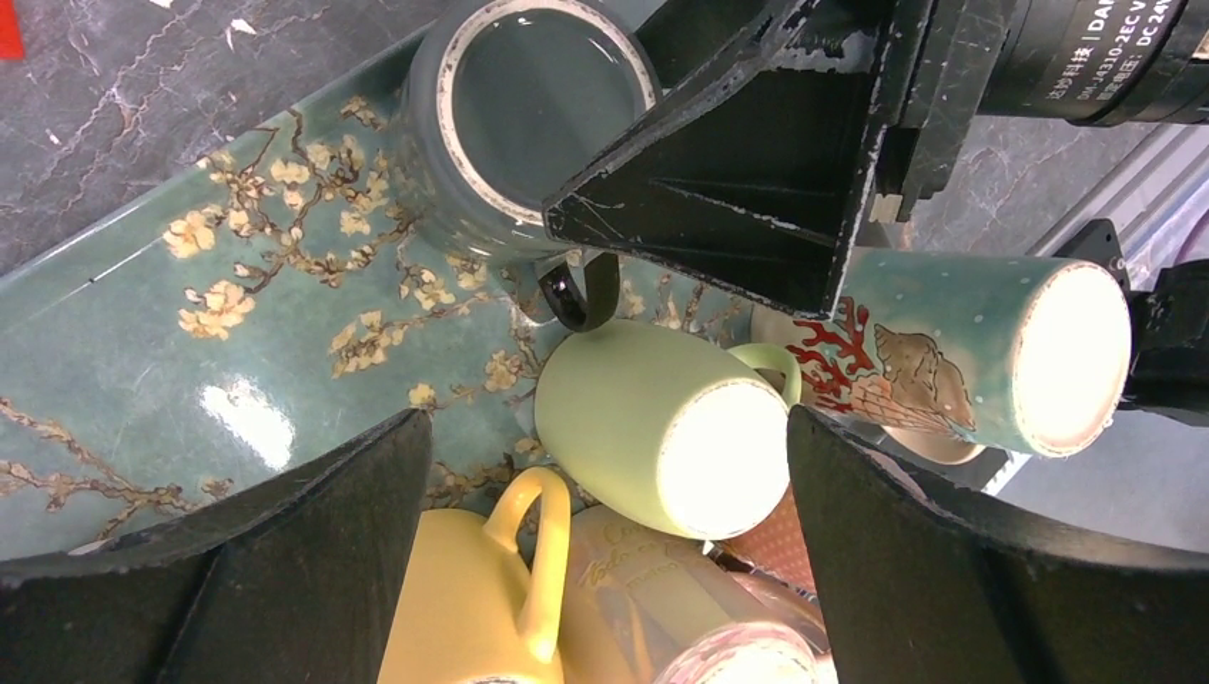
The green mug @ column 660, row 416 sits 208 millimetres from the camera.
Side to side, the width of the teal coral-print mug @ column 967, row 349 is about 75 millimetres.
The z-distance from the camera to the teal coral-print mug @ column 967, row 349 is 226 millimetres.
The camera is separated from the teal blossom-patterned tray @ column 245, row 319 by 238 millimetres.
